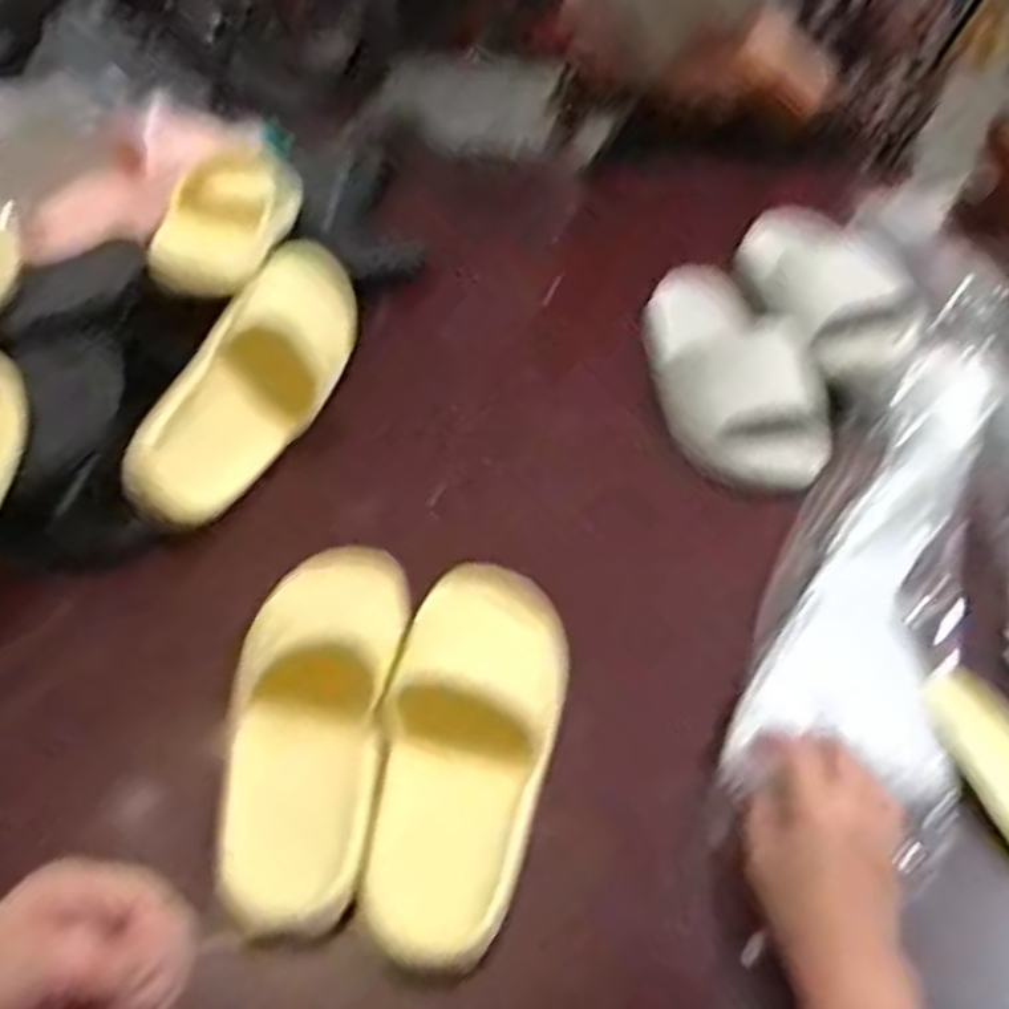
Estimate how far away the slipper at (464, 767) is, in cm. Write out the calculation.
Opposite edges: (509, 569), (410, 968)
True size across the line of sight ≈ 24.4 cm
Size in the image = √((509 − 410)² + (968 − 569)²) = 411 px
Focal length ≈ 940 px
Depth = focal length × true size / size in the image = 940 × 24.4 / 411 = 55.8 cm
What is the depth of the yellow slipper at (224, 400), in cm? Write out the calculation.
Opposite edges: (340, 264), (153, 519)
True size across the line of sight ≈ 24.9 cm
Size in the image = √((340 − 153)² + (519 − 264)²) = 316 px
Depth = focal length × true size / size in the image = 940 × 24.9 / 316 = 74.1 cm
